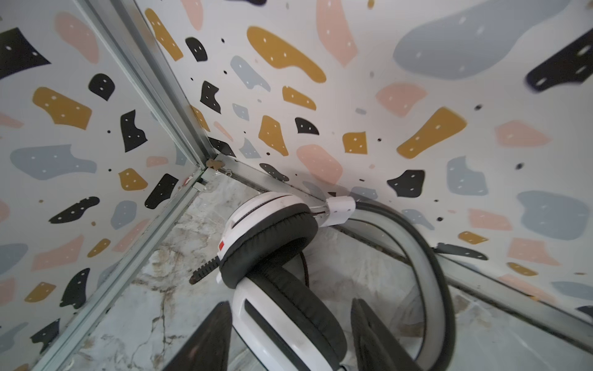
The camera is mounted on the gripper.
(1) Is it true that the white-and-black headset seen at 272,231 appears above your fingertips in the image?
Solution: Yes.
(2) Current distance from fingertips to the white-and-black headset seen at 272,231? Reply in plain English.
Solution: The separation between the fingertips and the white-and-black headset seen at 272,231 measures 0.076 m.
